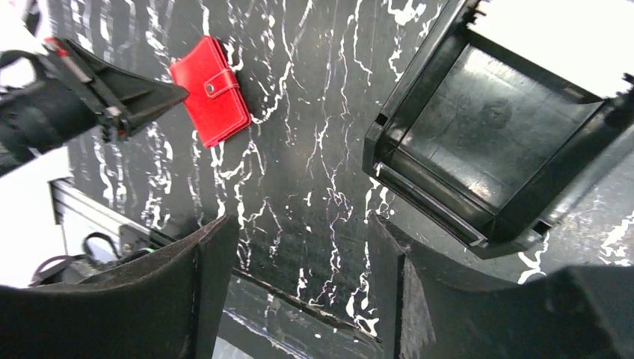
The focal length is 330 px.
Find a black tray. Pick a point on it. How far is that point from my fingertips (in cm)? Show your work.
Where the fingertips would meet: pixel (300, 221), depth: about 14.9 cm
Black tray: pixel (494, 142), depth: about 25.2 cm
Ahead = object depth - fingertip depth = 25.2 - 14.9 = 10.3 cm
Right of the fingertips: about 14.6 cm
Down from the fingertips: about -4.9 cm
Distance = sqrt(ahead^2 + right^2 + down^2) = sqrt(10.3^2 + 14.6^2 + (-4.9)^2) = 18.5 cm
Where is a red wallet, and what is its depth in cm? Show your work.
Location: (201, 71)
Opposite edges: (191, 50), (230, 135)
Size in the image = sqrt((230 - 191)^2 + (135 - 50)^2) = 94 px
Physical size: about 10.4 cm
Depth = focal length * physical size / size in the image = 330 * 10.4 / 94 = 36.5 cm
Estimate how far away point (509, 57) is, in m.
0.233
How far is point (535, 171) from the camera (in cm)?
24.3
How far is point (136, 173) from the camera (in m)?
0.494
